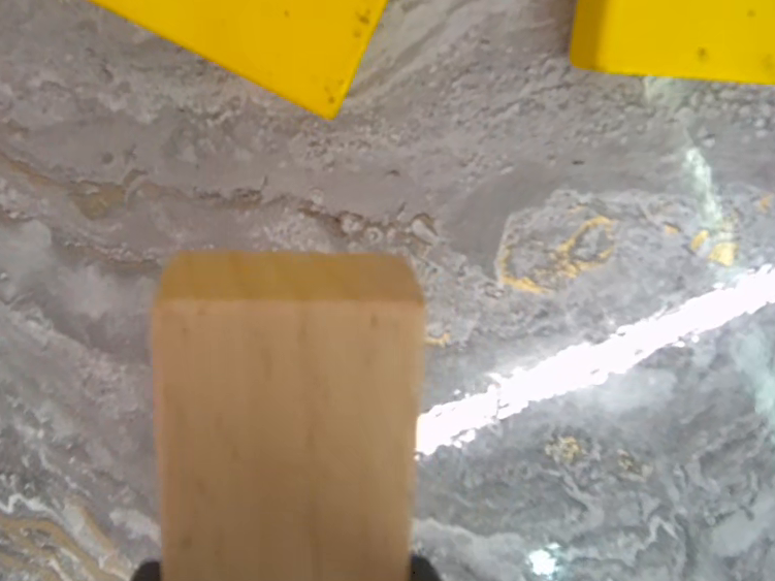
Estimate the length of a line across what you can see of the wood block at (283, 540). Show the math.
True span ~ 2.8 cm
Edges: (162, 540), (409, 540)
Span in pixels = 409 - 162 = 247 px
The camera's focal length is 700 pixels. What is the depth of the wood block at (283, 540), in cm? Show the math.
Depth = focal length * true span / span in pixels = 700 * 2.8 / 247 = 7.9 cm
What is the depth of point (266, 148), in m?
0.129
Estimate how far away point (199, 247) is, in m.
0.134
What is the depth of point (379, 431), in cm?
7.6
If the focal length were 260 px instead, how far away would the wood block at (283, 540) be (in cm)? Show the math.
Depth = focal length * true span / span in pixels = 260 * 2.8 / 247 = 2.9 cm
